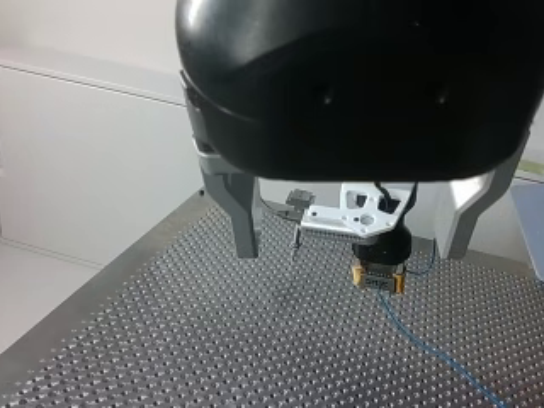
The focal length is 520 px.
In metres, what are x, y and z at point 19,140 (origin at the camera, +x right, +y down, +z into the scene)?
(-0.856, -0.216, 1.848)

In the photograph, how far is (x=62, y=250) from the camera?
2005 mm

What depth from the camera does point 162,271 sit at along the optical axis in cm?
83.1

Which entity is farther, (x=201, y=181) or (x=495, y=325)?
(x=201, y=181)

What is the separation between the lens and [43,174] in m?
1.880

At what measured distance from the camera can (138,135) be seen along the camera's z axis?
1692mm

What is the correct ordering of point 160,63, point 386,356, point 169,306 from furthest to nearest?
point 160,63 → point 169,306 → point 386,356

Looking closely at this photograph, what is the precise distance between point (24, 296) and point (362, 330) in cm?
145.3

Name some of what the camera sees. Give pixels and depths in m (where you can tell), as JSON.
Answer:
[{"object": "trailing cable", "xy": [434, 351]}, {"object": "connector", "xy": [378, 277], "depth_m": 0.642}]

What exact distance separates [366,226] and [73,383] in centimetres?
38.2

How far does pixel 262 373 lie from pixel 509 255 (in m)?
0.902

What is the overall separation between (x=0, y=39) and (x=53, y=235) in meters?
0.722

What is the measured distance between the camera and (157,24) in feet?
5.754

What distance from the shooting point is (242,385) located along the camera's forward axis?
0.631 metres

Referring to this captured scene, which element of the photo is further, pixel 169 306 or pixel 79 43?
pixel 79 43

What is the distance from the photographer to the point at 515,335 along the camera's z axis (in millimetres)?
778

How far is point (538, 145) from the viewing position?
1544 millimetres

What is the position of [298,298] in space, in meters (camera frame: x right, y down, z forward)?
(0.041, 0.148, 0.805)
